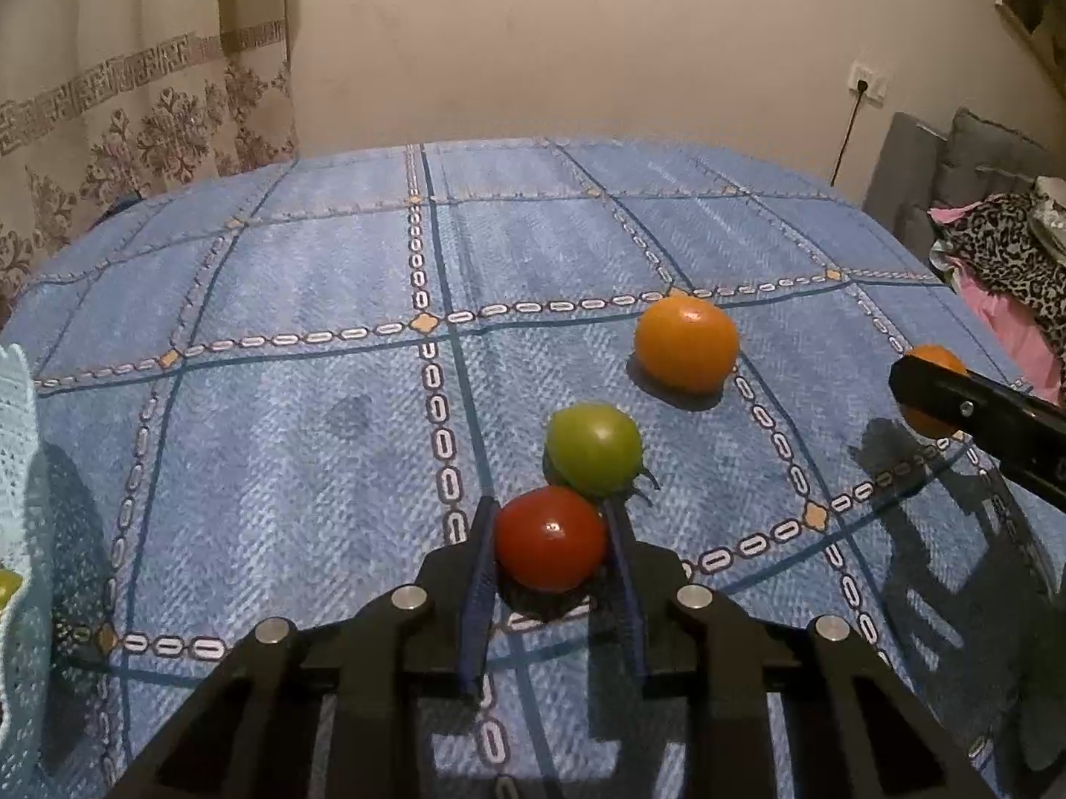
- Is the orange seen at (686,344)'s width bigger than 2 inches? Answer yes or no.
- no
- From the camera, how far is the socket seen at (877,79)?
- 33.7 inches
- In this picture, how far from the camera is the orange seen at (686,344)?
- 6.4 inches
